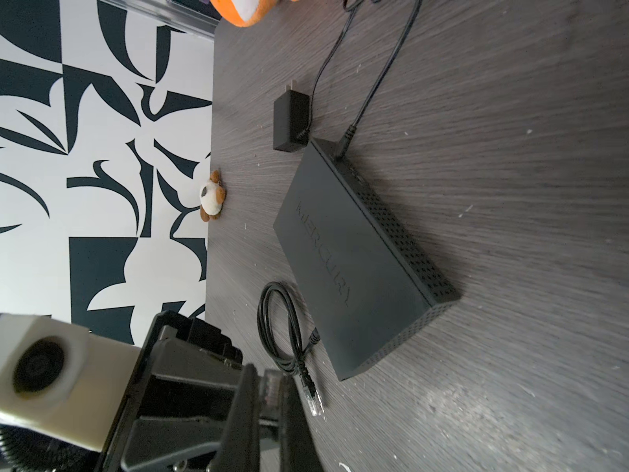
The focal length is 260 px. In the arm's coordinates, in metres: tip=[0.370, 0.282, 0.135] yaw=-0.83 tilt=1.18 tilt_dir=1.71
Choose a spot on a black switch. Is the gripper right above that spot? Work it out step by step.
Black switch: pixel (359, 266)
Spot straight below the gripper: (464, 342)
Gap right in the picture ~ -0.049 m
Gap up in the picture ~ 0.040 m
Picture right, in the arm's axes = (cos(yaw), sin(yaw)) = (cos(-0.83), sin(-0.83)) = (0.675, -0.738)
Picture up, in the arm's axes = (-sin(yaw), cos(yaw)) = (0.738, 0.675)
Move = gap right * picture right + gap up * picture up = -0.049 * (0.675, -0.738) + 0.040 * (0.738, 0.675) = (-0.004, 0.063) m
Goal = tip + move = (0.370, 0.282) + (-0.004, 0.063) = (0.366, 0.345) m
Length of the move = sqrt((-0.004)**2 + 0.063**2) = 0.063 m
Lined up (within 0.02 m)? 0.063 >= 0.02, so no
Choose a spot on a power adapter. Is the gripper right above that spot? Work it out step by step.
Power adapter: pixel (291, 120)
Spot straight below the gripper: (464, 342)
Gap right in the picture ~ -0.135 m
Gap up in the picture ~ 0.177 m
Picture right, in the arm's axes = (cos(yaw), sin(yaw)) = (cos(-0.83), sin(-0.83)) = (0.675, -0.738)
Picture up, in the arm's axes = (-sin(yaw), cos(yaw)) = (0.738, 0.675)
Move = gap right * picture right + gap up * picture up = -0.135 * (0.675, -0.738) + 0.177 * (0.738, 0.675) = (0.040, 0.219) m
Goal = tip + move = (0.370, 0.282) + (0.040, 0.219) = (0.410, 0.501) m
Length of the move = sqrt(0.040**2 + 0.219**2) = 0.223 m
Lined up (within 0.02 m)? 0.223 >= 0.02, so no
